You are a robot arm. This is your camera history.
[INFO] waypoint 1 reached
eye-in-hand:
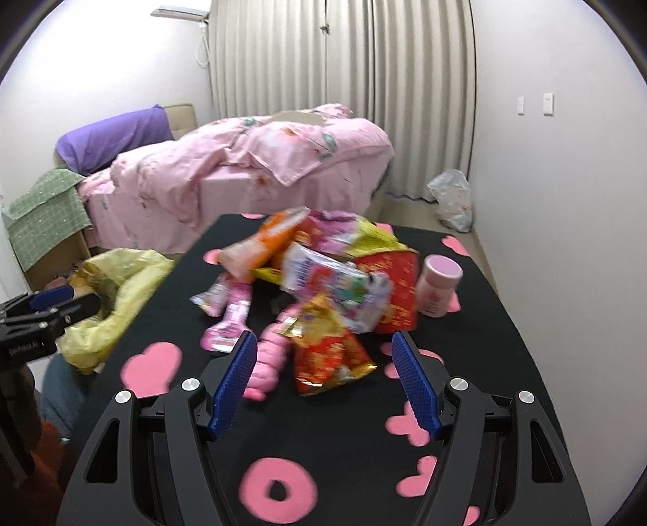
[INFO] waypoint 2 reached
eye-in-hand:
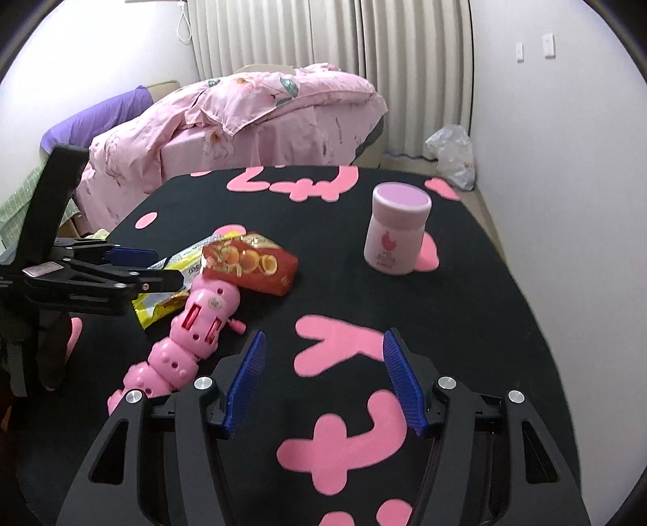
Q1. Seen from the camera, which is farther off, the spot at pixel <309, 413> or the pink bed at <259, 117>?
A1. The pink bed at <259, 117> is more distant.

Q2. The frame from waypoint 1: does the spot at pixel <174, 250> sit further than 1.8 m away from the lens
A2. no

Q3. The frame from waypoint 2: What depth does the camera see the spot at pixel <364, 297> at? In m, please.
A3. It's 0.198 m away.

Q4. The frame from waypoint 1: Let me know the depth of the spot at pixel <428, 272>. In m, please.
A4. Approximately 0.290 m.

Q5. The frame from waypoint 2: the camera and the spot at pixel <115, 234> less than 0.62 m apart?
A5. yes

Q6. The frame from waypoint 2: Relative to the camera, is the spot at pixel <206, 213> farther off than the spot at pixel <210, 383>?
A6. yes

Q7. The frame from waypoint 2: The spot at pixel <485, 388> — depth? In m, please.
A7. Estimated at 0.133 m.

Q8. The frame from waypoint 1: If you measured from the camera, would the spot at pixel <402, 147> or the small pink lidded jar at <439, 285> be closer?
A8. The closer one is the small pink lidded jar at <439, 285>.

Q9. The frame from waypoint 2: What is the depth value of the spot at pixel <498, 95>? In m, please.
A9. Looks like 0.860 m.

